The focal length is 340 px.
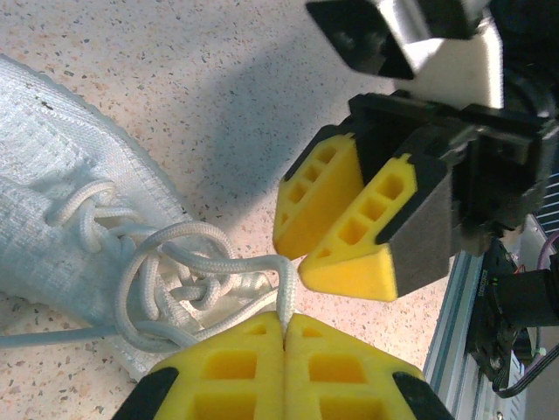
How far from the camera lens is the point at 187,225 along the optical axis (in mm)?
126

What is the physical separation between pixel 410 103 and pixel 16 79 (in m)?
0.179

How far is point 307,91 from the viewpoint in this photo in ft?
1.077

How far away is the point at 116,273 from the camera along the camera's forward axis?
134 millimetres

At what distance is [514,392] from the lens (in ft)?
1.177

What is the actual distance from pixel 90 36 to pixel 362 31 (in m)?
0.174

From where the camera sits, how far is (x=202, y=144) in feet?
0.767

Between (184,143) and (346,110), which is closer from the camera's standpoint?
(184,143)

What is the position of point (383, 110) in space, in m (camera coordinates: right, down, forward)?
(0.048, -0.046, 0.159)

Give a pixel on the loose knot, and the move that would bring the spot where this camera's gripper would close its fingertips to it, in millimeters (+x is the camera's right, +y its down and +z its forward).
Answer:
(188, 293), offset (-36, -2, 38)

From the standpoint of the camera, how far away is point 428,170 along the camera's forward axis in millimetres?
125

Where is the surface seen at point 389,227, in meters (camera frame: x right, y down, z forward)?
(0.040, 0.006, 0.122)

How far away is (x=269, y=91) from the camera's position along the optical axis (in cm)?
29.4

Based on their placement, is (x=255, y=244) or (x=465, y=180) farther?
(x=255, y=244)

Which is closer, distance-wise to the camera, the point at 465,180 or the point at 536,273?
the point at 465,180

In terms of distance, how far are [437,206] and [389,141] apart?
5.3 cm

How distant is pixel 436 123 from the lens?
13.8 centimetres
